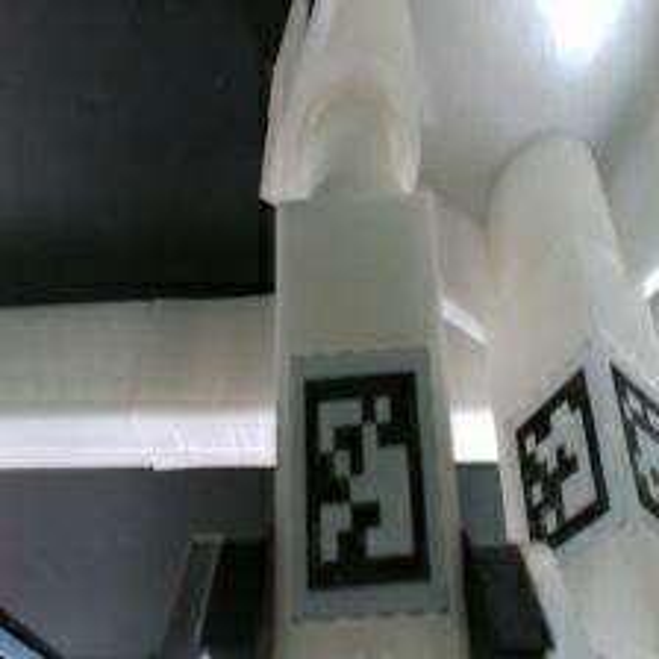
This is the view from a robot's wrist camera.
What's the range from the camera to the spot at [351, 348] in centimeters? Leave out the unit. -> 8.1
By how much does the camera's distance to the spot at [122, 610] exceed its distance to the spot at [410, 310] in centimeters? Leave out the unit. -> 25.5
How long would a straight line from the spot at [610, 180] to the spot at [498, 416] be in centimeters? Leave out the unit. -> 5.6
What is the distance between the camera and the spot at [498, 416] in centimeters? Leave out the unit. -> 13.3
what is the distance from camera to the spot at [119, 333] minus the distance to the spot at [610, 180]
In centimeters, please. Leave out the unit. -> 3.7
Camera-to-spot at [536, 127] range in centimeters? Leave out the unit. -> 13.8
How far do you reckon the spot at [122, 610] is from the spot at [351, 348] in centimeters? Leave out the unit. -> 32.7
